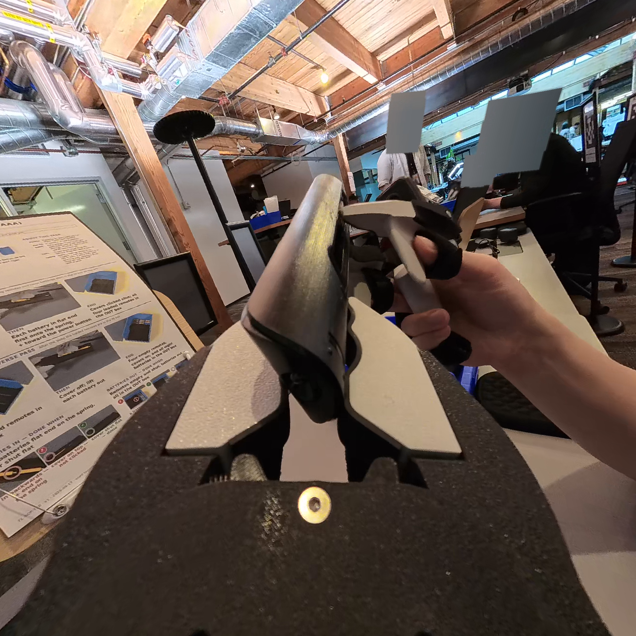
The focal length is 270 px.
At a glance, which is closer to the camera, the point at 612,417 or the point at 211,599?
the point at 211,599

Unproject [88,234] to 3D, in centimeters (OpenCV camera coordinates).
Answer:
(-42.3, -15.5, 49.1)

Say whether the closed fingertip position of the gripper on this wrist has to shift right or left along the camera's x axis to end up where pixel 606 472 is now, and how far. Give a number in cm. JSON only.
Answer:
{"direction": "right", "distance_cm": 33.1}

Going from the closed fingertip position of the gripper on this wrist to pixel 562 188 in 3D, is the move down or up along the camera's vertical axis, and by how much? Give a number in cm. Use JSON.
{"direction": "up", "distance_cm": 71.4}

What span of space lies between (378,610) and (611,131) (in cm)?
625.1

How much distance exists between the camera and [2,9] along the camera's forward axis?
5.648 feet

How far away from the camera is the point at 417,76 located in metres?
4.736

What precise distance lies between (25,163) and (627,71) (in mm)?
8498

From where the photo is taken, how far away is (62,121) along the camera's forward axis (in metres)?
2.333

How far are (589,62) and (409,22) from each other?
304.6cm

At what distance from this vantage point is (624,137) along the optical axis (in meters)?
1.387

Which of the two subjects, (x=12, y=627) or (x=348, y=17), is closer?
(x=12, y=627)

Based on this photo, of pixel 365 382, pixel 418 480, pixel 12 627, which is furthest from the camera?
pixel 12 627

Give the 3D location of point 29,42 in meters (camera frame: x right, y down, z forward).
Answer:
(-2.525, -2.412, 2.336)

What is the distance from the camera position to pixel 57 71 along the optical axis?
2.420m

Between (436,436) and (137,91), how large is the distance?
137.81 inches

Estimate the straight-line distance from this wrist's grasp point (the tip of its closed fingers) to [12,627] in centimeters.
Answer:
59.1

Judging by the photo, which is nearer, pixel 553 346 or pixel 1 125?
pixel 553 346

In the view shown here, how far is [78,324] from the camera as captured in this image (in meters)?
0.397

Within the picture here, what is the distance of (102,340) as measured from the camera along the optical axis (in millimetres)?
408

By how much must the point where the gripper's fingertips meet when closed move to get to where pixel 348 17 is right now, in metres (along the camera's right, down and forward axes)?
(0.416, -4.115, 3.512)

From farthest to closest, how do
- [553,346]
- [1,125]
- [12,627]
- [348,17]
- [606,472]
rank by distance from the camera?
[348,17], [1,125], [12,627], [606,472], [553,346]

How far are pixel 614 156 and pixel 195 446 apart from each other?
7.267ft

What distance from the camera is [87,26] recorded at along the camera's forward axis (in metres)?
2.198

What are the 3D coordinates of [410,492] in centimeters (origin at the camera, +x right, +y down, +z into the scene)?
(1.8, 3.4, 5.2)

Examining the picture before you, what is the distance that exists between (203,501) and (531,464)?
437mm

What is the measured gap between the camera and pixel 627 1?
3597 mm
